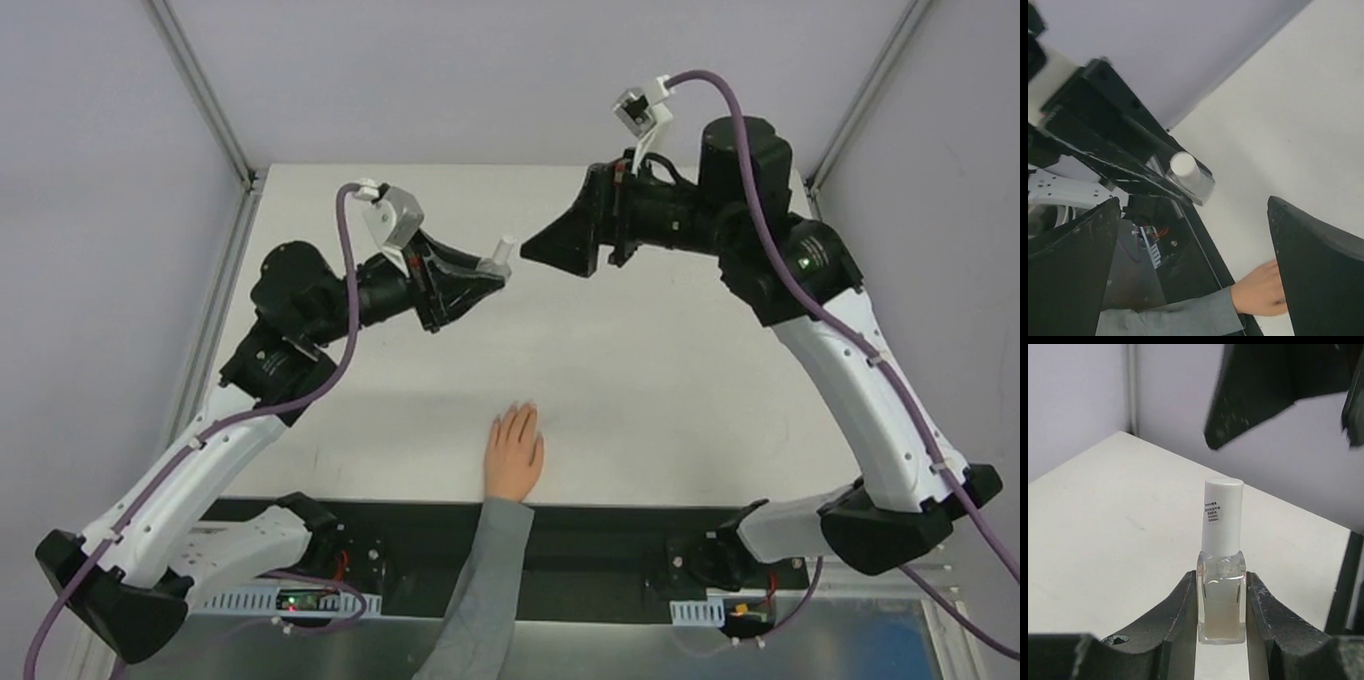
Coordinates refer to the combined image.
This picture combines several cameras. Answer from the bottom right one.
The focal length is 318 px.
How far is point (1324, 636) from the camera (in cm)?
7.8
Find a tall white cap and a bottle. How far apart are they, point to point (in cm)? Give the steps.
Tall white cap: at (1222, 515), depth ≈ 12.7 cm
Bottle: at (1222, 568), depth ≈ 12.8 cm
Offset across the image ≈ 2.1 cm
Depth offset = 12.8 − 12.7 = 0.1 cm
Distance = √(offset across the image² + depth offset²) = √(2.1² + 0.1²) = 2.1 cm
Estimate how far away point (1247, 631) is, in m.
0.12
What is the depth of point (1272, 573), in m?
0.65
